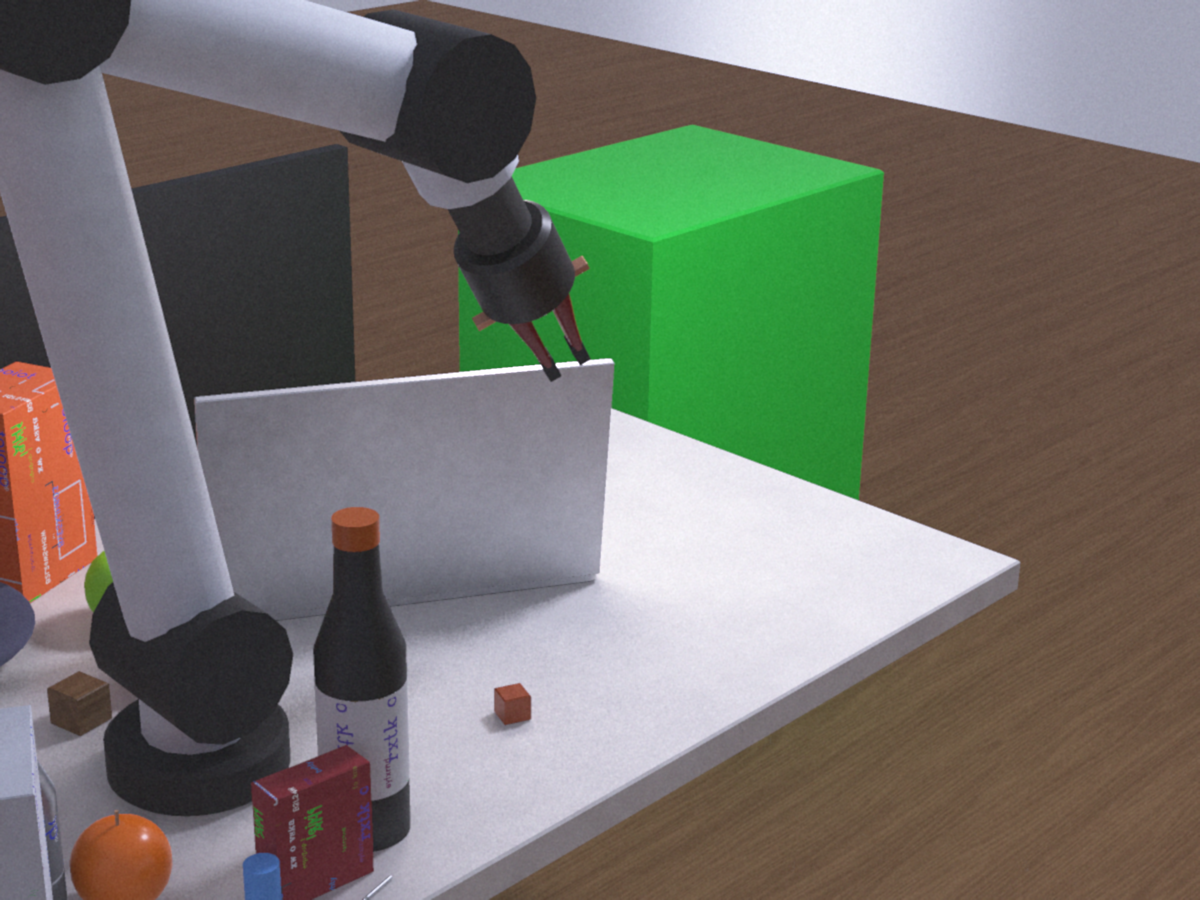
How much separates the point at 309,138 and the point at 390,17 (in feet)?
14.128

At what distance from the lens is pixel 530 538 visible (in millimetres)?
1616

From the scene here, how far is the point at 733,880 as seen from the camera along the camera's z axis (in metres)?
2.332

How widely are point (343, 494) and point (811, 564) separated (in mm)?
420

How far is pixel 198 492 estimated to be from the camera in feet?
4.169

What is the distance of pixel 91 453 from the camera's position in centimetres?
122.9

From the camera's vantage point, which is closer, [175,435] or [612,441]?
[175,435]

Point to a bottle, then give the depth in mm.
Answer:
(365, 673), 1242 mm

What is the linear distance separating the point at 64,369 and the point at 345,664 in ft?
0.829

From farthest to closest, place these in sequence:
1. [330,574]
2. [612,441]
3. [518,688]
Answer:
[612,441] > [330,574] > [518,688]

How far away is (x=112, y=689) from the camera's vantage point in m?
1.482

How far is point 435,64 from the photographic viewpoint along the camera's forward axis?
4.072 feet

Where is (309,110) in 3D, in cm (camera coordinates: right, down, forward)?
(-18.2, -21.3, 122.9)

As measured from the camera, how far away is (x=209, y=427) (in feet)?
4.843

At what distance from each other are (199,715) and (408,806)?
151 mm

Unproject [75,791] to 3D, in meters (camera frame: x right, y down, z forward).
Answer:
(-0.363, 0.236, 1.355)

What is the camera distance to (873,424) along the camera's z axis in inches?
143.66

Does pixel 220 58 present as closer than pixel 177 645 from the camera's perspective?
Yes
